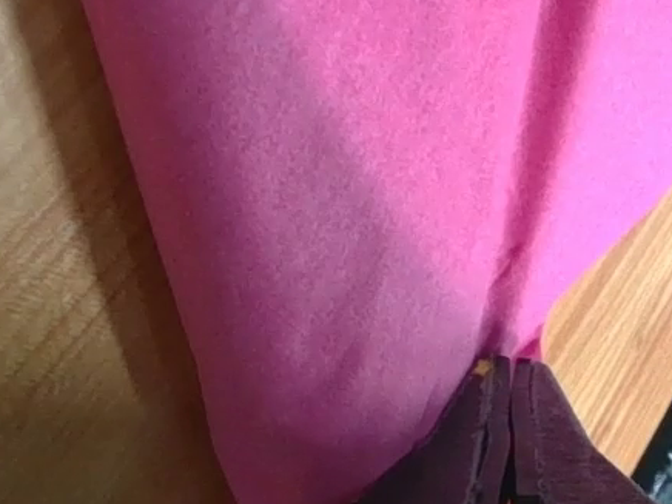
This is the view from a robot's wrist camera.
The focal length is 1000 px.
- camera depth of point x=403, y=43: 3.8 inches
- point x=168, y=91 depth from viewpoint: 3.1 inches
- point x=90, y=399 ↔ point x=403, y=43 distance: 1.7 inches
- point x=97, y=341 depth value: 3.4 inches
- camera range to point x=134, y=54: 2.9 inches
